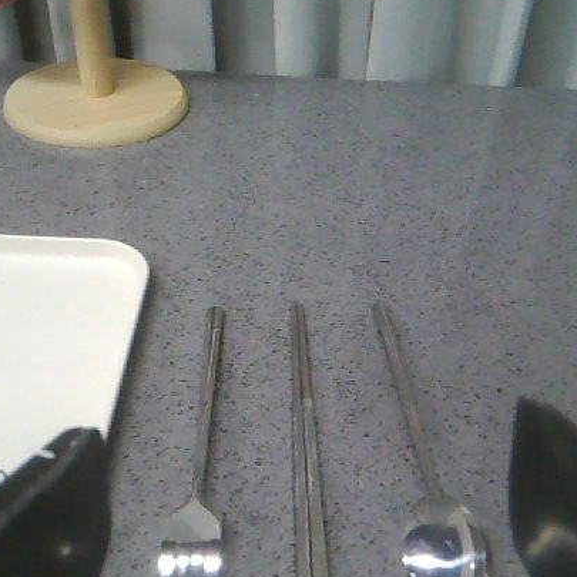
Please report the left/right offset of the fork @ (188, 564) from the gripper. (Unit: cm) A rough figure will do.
left 5 centimeters
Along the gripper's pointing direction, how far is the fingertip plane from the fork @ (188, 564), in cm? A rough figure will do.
13 centimeters
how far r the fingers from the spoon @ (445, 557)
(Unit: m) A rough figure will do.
0.21 meters
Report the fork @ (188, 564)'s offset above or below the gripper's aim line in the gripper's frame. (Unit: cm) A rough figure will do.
down 13 centimeters
